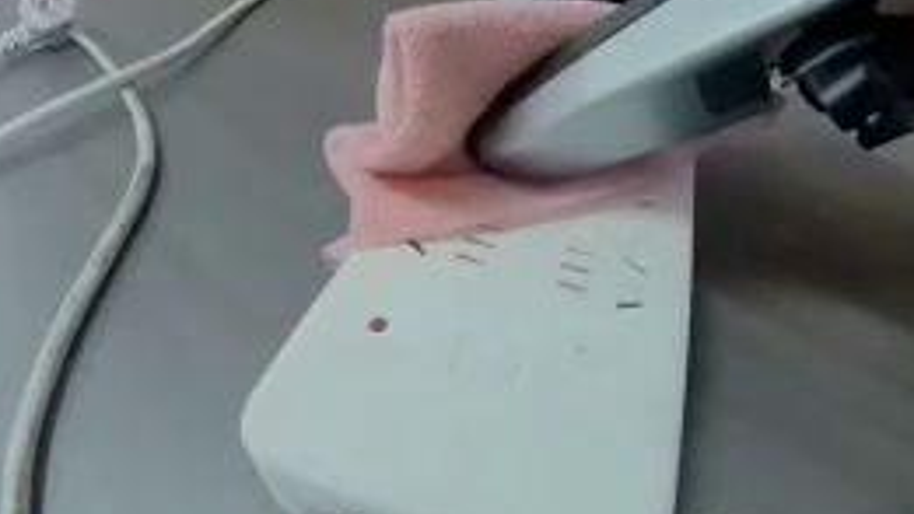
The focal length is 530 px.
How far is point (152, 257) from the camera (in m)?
0.16
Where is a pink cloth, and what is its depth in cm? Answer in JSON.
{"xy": [407, 169], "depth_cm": 13.4}
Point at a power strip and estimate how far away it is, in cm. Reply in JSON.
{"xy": [478, 400], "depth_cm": 10.1}
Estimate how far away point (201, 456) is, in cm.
11.5
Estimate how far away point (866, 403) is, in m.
0.14
